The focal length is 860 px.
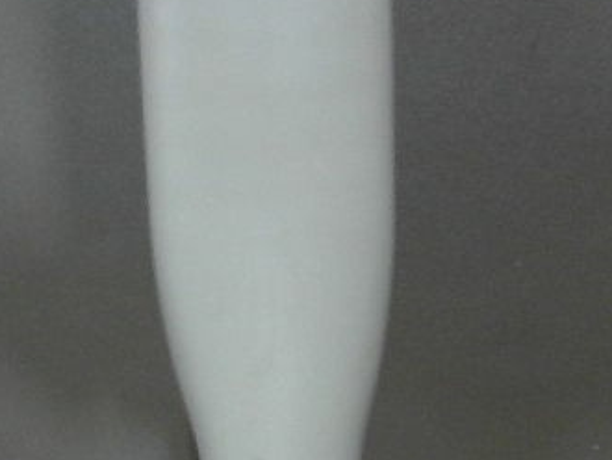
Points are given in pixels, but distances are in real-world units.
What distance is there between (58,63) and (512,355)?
133 mm

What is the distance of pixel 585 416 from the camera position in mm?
219

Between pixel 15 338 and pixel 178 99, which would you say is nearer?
pixel 178 99

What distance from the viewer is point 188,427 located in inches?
8.48

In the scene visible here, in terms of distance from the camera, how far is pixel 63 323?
212 millimetres

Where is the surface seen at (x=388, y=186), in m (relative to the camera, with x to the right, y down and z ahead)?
(0.012, -0.007, 0.132)

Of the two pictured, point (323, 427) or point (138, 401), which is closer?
point (323, 427)

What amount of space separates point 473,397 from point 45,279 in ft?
0.363

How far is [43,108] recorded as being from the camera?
0.681 feet

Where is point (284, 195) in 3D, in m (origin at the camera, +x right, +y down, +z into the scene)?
(-0.003, -0.005, 0.122)

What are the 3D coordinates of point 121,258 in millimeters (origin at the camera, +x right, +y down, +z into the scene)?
(-46, 7, 211)

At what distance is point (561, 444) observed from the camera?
0.219m

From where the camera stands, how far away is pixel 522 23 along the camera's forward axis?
21.1 cm

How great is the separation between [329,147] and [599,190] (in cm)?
11.3

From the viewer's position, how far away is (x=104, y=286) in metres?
0.212

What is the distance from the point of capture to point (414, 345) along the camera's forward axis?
0.216 m

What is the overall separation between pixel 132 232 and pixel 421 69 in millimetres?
81

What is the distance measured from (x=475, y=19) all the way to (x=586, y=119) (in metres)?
0.036

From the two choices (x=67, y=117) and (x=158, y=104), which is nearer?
(x=158, y=104)

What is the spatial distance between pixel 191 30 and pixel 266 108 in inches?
0.63

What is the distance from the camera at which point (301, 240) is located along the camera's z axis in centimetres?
12.2
